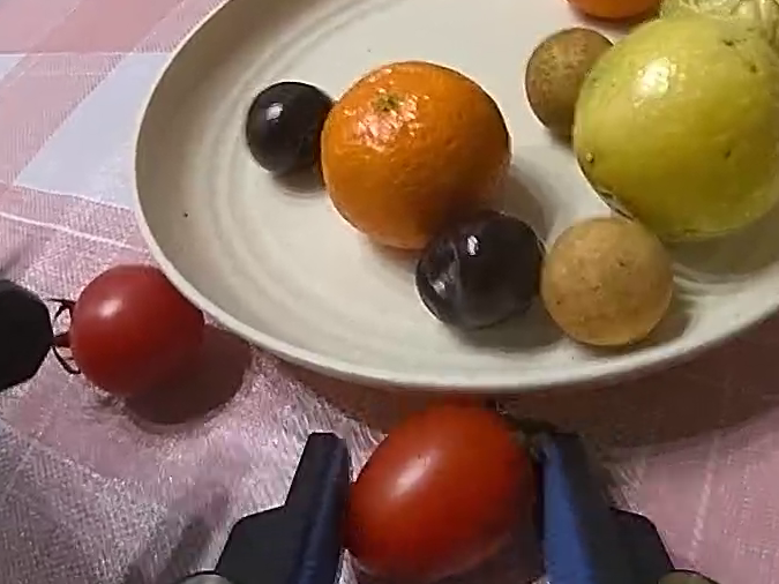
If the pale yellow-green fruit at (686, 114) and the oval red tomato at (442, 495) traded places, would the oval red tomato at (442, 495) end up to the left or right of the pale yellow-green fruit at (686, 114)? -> right
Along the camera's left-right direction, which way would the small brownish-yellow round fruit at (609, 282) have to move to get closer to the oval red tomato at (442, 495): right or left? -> left
